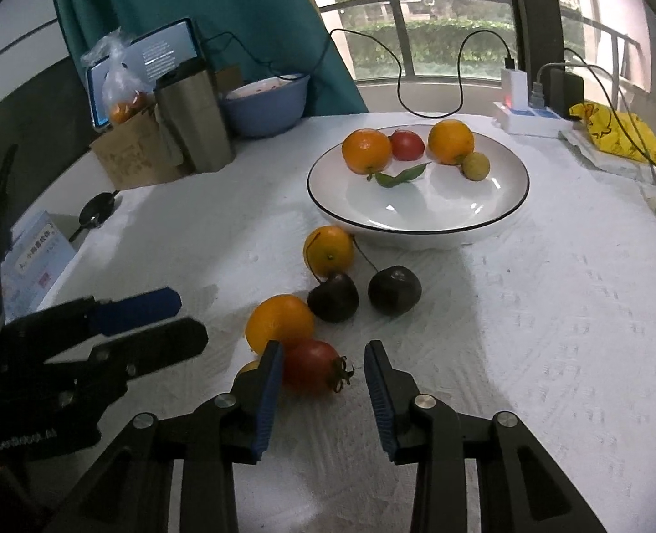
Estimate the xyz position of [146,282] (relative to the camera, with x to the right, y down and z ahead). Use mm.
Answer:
(-171, 14, 225)

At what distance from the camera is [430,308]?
0.147 meters

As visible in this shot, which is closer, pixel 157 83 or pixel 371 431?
pixel 371 431

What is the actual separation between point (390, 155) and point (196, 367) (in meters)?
0.225

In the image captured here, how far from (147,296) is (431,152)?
0.253 metres

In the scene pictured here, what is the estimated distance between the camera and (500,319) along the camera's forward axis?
129 millimetres

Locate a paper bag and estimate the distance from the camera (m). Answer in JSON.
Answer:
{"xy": [138, 152], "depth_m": 0.357}

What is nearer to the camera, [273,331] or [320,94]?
[273,331]

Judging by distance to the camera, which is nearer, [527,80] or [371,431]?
[371,431]

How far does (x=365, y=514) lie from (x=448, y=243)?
0.146m

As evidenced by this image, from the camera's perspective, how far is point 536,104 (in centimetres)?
25.9

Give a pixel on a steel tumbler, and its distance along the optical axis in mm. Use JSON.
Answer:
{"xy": [195, 118], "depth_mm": 302}

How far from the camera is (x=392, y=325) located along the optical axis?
0.478 ft

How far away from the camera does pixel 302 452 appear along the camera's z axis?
0.358ft

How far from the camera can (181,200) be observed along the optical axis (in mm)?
325

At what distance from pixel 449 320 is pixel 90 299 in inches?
8.37

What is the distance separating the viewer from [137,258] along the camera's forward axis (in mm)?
259

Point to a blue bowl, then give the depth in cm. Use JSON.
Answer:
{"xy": [266, 105], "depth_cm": 34.9}

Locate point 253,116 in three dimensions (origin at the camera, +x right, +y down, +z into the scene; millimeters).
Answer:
(-109, -222, 363)

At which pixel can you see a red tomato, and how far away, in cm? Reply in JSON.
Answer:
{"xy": [406, 144], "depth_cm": 23.9}

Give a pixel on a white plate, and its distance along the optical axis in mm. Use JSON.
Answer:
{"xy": [418, 232], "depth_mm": 144}

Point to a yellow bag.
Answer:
[619, 136]

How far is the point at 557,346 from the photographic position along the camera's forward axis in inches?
4.20
